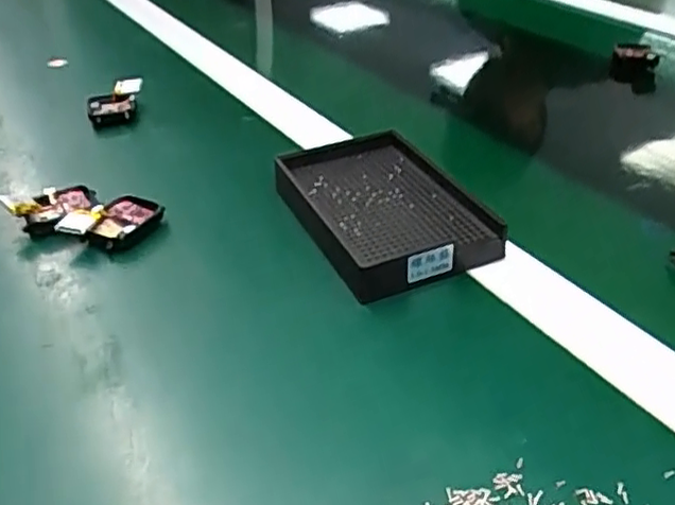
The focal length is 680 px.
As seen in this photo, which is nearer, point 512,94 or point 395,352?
point 395,352

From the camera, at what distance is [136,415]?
1.031ft

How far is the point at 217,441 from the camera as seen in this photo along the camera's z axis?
0.307 metres

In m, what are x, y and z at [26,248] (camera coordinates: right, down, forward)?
(-0.190, -0.002, 0.416)

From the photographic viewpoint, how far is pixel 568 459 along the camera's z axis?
272 mm

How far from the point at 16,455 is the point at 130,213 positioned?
16.6 centimetres

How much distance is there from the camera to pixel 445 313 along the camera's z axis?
0.354m

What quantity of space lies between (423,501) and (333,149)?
26.5 centimetres

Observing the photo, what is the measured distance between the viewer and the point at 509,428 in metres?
0.289

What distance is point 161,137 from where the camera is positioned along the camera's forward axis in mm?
552

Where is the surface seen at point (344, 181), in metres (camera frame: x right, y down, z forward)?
(0.005, -0.046, 0.447)

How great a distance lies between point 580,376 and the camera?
0.317 meters

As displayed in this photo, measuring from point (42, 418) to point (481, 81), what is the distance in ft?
3.882

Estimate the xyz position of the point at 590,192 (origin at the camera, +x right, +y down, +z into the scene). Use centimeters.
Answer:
(59.0, -14.0, 158.4)

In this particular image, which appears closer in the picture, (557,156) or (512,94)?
(512,94)

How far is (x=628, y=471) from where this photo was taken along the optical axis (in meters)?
0.265

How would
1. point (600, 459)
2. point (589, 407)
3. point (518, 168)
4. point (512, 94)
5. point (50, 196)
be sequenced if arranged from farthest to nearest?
point (518, 168) → point (512, 94) → point (50, 196) → point (589, 407) → point (600, 459)

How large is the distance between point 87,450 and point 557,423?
0.205m

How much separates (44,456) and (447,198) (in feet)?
0.846

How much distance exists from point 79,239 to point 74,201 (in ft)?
0.134

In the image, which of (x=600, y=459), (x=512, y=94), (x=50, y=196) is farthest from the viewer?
(x=512, y=94)

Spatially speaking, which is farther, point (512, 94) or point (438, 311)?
point (512, 94)

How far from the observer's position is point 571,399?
30.2 centimetres
